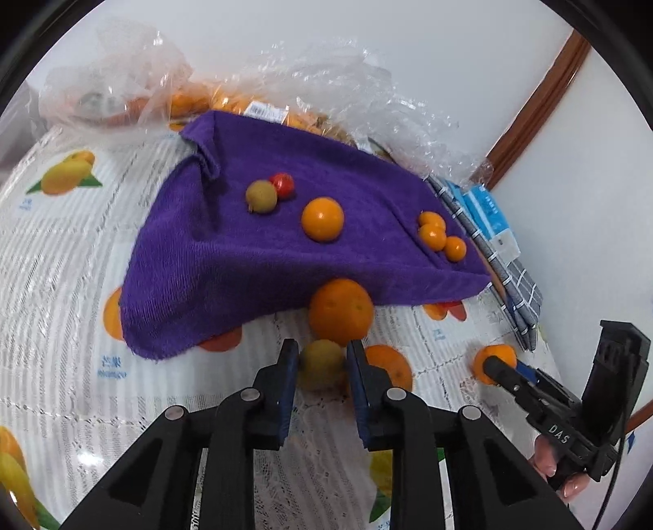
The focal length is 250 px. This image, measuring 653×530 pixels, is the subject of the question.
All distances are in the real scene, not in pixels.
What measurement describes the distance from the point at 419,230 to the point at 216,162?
227 millimetres

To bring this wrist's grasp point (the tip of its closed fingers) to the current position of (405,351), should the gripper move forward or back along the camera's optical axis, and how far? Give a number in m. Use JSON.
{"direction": "forward", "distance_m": 0.050}

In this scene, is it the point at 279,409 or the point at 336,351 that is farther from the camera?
the point at 336,351

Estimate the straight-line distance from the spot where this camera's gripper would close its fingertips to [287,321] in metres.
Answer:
0.032

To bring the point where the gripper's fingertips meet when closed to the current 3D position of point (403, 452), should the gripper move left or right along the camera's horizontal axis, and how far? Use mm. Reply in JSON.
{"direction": "right", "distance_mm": 22}

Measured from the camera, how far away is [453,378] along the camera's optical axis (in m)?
0.186

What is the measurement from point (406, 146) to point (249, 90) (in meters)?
0.313

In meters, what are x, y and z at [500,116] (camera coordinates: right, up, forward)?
(0.495, 0.463, 0.446)

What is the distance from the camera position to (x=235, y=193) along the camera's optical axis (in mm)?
188

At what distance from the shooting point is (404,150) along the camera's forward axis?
42.2 cm

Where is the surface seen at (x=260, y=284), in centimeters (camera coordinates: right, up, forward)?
(-3.2, -0.1, 12.5)

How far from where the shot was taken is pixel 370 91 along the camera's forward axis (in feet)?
1.137

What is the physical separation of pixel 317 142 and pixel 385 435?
0.302 m

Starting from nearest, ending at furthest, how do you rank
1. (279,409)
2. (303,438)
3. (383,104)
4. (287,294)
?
(279,409), (303,438), (287,294), (383,104)

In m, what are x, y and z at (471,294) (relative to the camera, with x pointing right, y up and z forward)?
(0.179, -0.013, 0.263)

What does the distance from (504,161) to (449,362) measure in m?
0.694

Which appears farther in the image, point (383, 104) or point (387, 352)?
point (383, 104)

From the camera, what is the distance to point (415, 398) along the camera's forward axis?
74 mm

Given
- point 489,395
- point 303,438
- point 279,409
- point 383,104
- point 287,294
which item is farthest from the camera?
point 383,104

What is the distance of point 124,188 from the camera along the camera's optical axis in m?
0.144

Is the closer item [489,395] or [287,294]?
[287,294]

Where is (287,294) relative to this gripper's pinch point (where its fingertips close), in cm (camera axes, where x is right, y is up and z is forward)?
(-2.0, 2.8, 1.0)

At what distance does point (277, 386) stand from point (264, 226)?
0.128 m

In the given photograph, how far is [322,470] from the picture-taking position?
0.104 meters

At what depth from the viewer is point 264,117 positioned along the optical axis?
0.916 feet

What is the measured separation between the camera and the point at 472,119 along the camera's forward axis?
0.454 metres

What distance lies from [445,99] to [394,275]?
522 mm
